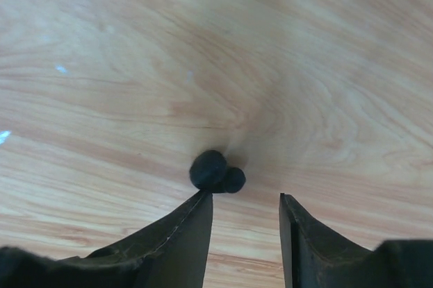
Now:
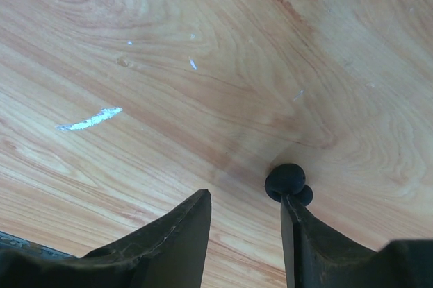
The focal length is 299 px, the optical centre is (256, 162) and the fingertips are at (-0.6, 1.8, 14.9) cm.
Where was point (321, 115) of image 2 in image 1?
[221, 93]
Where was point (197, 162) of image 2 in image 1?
[112, 169]
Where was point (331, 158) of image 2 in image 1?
[250, 136]
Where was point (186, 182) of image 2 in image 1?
[112, 192]
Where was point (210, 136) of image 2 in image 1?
[115, 140]
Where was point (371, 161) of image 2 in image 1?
[295, 130]
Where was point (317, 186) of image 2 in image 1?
[246, 168]
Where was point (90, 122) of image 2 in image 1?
out of view
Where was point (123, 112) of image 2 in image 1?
[12, 134]
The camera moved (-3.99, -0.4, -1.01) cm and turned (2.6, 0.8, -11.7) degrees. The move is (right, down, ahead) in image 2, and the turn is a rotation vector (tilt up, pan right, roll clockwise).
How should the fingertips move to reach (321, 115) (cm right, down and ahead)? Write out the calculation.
Match in image 1: (221, 93)
Lens distortion: small
Corrected for the turn = (221, 93) rotated by (-2.6, -0.8, 11.7) degrees = (230, 101)
Disparity in x = 230 - 321 = -91 px
Pixels from centre = 230 - 256 = -26 px
Depth = (focal length * move right - pixels from centre * move ahead) / disparity = (299 * (-3.99) - (-26) * (-1.01)) / (-91) = (-1193.01 - 26.26) / (-91) = -1219.27 / (-91) = 13.4 cm
Right of the camera = (x - centre x) * depth / focal length = (321 - 256) * 13.4 / 299 = 2.9 cm
Down from the camera = (y - centre y) * depth / focal length = (115 - 162) * 13.4 / 299 = -2.1 cm
Offset = (right, down, depth) - fingertips = (2.9, -2.1, 13.4) - (-0.6, 1.8, 14.9) = (3.5, -3.9, -1.5) cm
If I closed now, would that point be between the fingertips? no
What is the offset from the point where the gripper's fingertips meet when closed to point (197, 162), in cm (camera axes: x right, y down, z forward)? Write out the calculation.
Match in image 1: (112, 169)
Lens distortion: small
Corrected for the turn = (112, 169) rotated by (-2.6, -0.8, 11.7) degrees = (107, 153)
Disparity in x = 107 - 197 = -90 px
Pixels from centre = 107 - 256 = -149 px
Depth = (focal length * move right - pixels from centre * move ahead) / disparity = (299 * (-3.99) - (-149) * (-1.01)) / (-90) = (-1193.01 - 150.49) / (-90) = -1343.5 / (-90) = 14.9 cm
Right of the camera = (x - centre x) * depth / focal length = (197 - 256) * 14.9 / 299 = -2.9 cm
Down from the camera = (y - centre y) * depth / focal length = (162 - 162) * 14.9 / 299 = 0.0 cm
Offset = (right, down, depth) - fingertips = (-2.9, 0.0, 14.9) - (-0.6, 1.8, 14.9) = (-2.3, -1.8, 0.0) cm
If I closed now, would that point be between the fingertips? maybe
